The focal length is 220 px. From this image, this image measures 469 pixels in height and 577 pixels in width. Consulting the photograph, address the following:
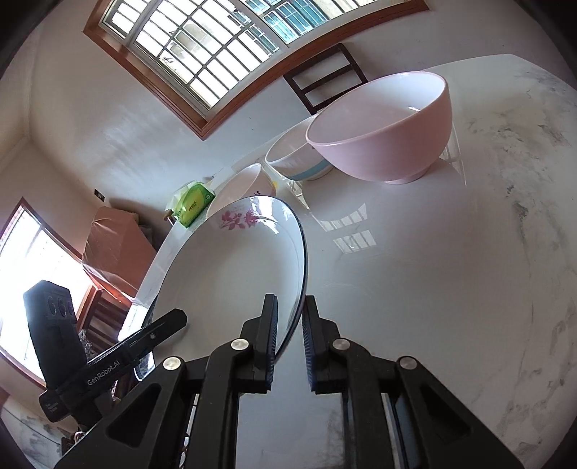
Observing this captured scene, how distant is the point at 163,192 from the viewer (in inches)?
68.99

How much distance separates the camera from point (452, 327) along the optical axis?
10.0cm

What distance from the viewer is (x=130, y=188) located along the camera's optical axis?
1796 mm

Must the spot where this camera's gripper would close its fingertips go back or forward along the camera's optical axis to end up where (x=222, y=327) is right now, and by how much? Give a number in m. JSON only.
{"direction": "forward", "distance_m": 0.033}

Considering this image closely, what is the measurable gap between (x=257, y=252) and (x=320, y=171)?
0.501 feet

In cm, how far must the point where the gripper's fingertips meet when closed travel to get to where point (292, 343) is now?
6.1

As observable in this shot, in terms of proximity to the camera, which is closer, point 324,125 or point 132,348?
point 132,348

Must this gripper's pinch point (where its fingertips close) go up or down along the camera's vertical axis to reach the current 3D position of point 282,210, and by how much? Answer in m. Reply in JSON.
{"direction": "up", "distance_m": 0.062}

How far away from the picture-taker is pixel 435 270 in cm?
12.9

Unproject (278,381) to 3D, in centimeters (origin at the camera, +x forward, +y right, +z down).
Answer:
(15.5, -0.8, 11.1)

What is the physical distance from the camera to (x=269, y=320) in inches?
3.78

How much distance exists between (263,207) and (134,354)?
16.2 centimetres

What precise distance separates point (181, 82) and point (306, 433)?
174.2 cm

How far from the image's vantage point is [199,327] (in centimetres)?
17.2

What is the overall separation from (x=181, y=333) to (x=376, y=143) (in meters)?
0.218

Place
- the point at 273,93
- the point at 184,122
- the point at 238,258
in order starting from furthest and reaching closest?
the point at 184,122 > the point at 273,93 > the point at 238,258

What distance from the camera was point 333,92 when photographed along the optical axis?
891mm

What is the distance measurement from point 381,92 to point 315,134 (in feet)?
0.322

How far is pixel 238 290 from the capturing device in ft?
0.576

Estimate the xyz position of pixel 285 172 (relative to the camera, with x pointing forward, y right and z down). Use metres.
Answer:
(0.281, -0.003, -0.095)

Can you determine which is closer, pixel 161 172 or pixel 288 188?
pixel 288 188

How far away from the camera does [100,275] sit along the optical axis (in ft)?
5.809

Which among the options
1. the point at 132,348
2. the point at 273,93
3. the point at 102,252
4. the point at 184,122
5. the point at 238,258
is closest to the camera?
the point at 132,348

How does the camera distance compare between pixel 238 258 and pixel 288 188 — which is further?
pixel 288 188

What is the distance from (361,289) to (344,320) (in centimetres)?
2.7

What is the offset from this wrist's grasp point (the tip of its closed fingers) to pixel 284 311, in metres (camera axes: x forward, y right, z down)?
(0.003, -0.003, 0.004)

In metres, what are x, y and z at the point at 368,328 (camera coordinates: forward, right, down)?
(0.139, 0.056, 0.057)
